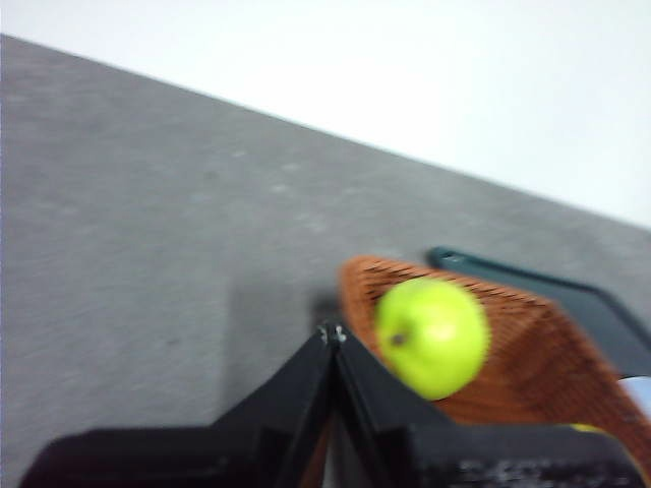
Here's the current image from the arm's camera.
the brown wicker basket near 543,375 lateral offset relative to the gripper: 0.157 m right
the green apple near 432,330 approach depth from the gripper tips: 0.111 m
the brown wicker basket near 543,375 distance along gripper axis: 0.176 m
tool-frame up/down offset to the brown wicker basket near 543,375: 0.142 m down
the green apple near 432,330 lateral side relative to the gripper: right
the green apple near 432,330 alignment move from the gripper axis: 0.056 m right / 0.065 m down
